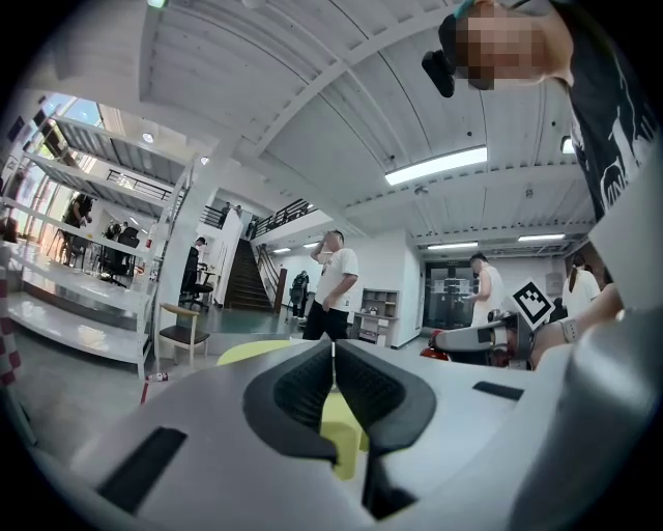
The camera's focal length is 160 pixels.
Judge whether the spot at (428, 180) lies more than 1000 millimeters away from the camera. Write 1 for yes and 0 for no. 1
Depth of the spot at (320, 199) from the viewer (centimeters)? 275.0
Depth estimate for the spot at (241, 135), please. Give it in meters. 1.614
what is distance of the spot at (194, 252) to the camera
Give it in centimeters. 242.7
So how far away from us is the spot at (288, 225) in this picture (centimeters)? 453.5
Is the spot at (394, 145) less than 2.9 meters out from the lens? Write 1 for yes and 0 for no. 1
